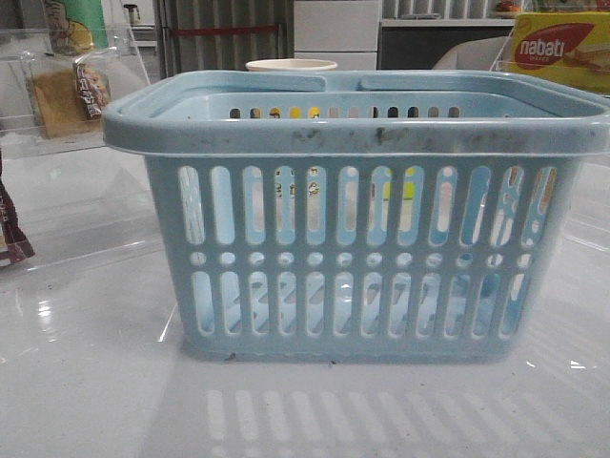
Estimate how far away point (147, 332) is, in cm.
38.0
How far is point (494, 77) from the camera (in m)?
0.431
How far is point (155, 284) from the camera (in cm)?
44.7
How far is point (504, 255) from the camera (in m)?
0.300
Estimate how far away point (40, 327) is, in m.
0.385
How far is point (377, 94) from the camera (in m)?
0.448
